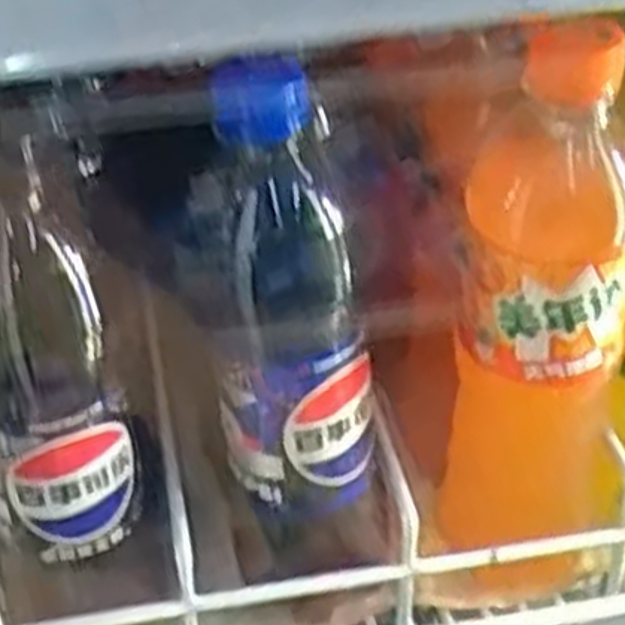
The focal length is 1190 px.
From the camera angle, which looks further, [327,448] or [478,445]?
[478,445]

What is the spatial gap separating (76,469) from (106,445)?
1.3 cm

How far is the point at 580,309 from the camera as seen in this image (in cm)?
40.8

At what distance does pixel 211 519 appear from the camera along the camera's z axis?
1.749 ft

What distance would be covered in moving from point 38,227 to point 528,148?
0.17m

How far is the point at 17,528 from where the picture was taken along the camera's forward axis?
42.6 cm

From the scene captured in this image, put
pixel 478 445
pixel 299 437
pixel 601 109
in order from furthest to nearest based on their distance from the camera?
pixel 478 445 → pixel 299 437 → pixel 601 109

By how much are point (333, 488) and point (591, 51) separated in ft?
0.60

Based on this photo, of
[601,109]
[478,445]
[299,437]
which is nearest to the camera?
[601,109]

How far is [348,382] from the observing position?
1.387ft

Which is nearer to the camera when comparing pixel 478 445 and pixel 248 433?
pixel 248 433

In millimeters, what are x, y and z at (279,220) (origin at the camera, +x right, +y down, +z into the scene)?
(-11, -31, 396)

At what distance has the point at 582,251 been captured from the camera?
0.40m

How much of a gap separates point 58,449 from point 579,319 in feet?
0.60

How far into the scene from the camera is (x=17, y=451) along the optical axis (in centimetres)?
39.6

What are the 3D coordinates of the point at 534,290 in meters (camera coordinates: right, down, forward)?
(0.076, -0.008, 0.408)

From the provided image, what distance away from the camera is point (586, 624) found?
470mm

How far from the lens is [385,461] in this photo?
0.45 meters

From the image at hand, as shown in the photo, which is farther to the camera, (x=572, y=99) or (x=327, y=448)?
(x=327, y=448)

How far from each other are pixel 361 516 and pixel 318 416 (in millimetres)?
110

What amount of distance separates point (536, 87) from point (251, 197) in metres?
0.10

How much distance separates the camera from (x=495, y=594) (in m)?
0.50

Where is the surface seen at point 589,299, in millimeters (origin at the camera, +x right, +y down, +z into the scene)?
(94, -5, 406)
